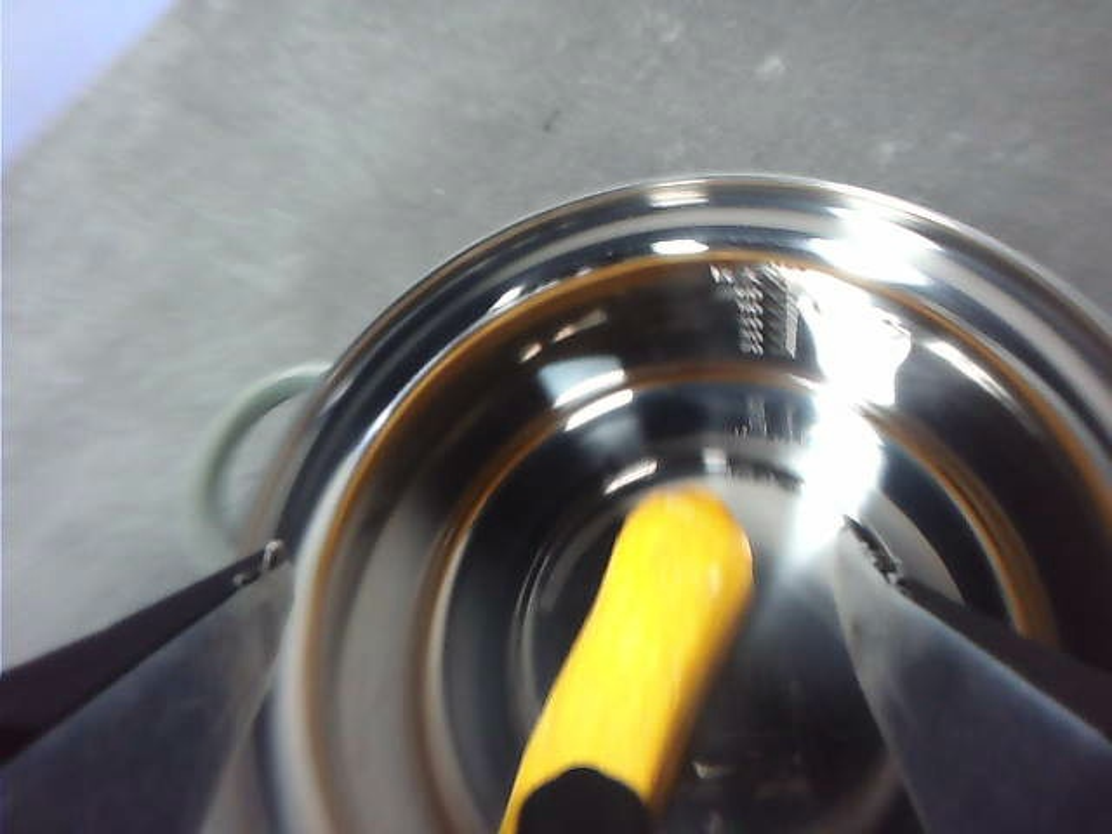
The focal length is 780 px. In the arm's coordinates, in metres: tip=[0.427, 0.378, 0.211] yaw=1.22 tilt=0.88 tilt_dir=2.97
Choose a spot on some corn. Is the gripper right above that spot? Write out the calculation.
Corn: at (640, 657)
Spot straight below the gripper: (638, 671)
Gap right in the picture ≈ 0.001 m
Gap up in the picture ≈ 0.004 m
Picture right, in the arm's axes = (cos(yaw), sin(yaw)) = (cos(1.22), sin(1.22)) = (0.344, 0.939)
Picture up, in the arm's axes = (-sin(yaw), cos(yaw)) = (-0.939, 0.344)
Move = gap right * picture right + gap up * picture up = 0.001 * (0.344, 0.939) + 0.004 * (-0.939, 0.344) = (-0.003, 0.002) m
Goal = tip + move = (0.427, 0.378) + (-0.003, 0.002) = (0.424, 0.380) m
Length of the move = sqrt((-0.003)^2 + 0.002^2) = 0.004 m
Lined up (within 0.02 m)? 0.004 < 0.02, so yes
